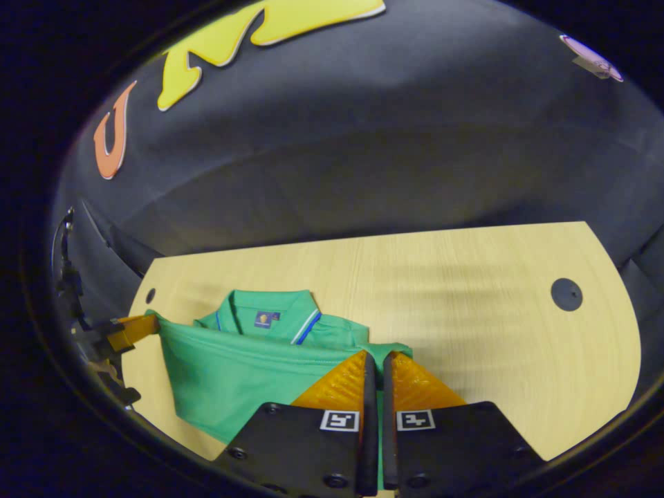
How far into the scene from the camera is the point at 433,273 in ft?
0.857

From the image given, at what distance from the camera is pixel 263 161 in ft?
0.871

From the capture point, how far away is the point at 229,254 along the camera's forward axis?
1.428 feet

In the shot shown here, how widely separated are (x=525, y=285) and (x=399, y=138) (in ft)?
0.834

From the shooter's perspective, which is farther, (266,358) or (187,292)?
(187,292)

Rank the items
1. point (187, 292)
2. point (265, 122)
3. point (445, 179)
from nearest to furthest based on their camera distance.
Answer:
point (265, 122) → point (445, 179) → point (187, 292)

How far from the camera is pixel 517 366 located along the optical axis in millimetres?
136

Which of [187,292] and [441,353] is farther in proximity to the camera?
[187,292]

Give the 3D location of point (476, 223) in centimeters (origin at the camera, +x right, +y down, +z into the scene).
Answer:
(21.9, -4.7, 29.0)

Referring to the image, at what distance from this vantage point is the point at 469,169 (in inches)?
8.63

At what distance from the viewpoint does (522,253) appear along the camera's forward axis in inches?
8.92

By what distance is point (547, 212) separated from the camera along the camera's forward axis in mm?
227

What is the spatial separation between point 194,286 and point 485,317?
0.512m

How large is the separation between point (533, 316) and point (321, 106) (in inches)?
14.18

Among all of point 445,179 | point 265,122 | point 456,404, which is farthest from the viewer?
point 445,179

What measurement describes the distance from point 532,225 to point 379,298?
28.6 cm

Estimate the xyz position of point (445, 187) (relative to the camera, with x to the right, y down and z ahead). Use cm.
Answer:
(14.3, -9.2, 25.1)

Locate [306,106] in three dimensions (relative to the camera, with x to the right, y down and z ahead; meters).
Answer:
(-0.038, -0.176, 0.196)

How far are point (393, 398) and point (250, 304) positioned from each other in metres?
0.283

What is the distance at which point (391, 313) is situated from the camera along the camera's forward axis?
24.2 cm

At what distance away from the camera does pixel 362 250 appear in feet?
1.084

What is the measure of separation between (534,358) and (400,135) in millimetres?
316

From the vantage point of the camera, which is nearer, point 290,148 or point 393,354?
point 393,354
